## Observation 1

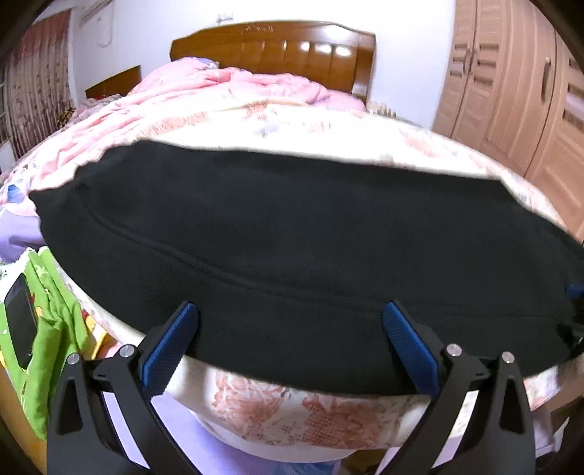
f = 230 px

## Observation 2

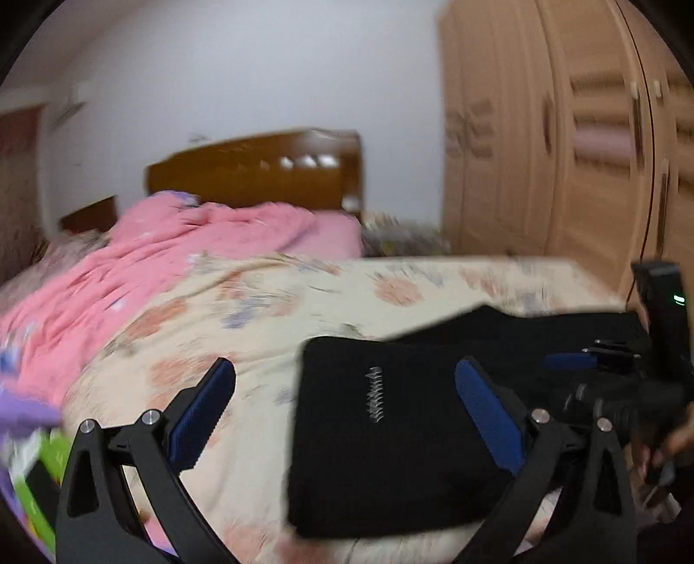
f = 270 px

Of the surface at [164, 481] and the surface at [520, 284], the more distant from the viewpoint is the surface at [520, 284].
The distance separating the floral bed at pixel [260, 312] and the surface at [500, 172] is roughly 117.5 cm.
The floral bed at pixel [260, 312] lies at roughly 45.9 cm from the camera.
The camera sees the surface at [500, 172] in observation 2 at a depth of 101.1 cm.
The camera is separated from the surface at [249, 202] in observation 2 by 169.7 cm.
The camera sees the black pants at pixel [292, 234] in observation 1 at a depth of 16.0 cm.
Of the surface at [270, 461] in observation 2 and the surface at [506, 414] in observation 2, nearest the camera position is the surface at [506, 414] in observation 2.
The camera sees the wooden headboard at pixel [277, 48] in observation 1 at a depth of 123.7 cm.
